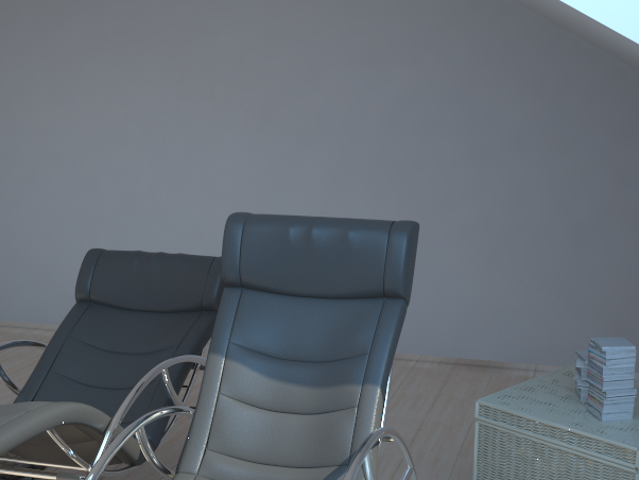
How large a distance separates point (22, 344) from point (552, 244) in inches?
122

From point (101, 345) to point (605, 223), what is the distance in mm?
3000

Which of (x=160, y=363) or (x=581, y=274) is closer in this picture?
(x=160, y=363)

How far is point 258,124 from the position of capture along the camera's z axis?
238 inches

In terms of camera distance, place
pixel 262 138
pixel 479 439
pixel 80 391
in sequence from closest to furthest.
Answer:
pixel 479 439 < pixel 80 391 < pixel 262 138

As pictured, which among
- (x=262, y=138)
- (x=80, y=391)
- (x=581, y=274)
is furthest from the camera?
(x=262, y=138)

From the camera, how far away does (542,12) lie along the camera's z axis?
14.9 feet

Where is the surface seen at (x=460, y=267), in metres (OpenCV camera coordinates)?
(0.88, 0.17, 5.81)

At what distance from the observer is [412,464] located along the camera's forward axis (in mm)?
3571

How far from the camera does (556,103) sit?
5.48m

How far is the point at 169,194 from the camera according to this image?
6319mm

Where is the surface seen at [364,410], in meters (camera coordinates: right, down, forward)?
(0.16, 0.59, 3.23)

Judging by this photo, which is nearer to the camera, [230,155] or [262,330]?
[262,330]

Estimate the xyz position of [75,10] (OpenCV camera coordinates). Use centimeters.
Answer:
(-157, -149, 630)

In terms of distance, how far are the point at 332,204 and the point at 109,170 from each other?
1555mm

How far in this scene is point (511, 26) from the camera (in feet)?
18.0

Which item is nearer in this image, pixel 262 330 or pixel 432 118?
pixel 262 330

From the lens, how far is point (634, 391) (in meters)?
3.49

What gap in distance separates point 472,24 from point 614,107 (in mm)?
960

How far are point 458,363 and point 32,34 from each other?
3533 millimetres

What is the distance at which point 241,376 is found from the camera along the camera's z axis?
3.42 metres

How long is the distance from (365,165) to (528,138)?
1016mm

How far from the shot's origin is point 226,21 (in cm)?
601
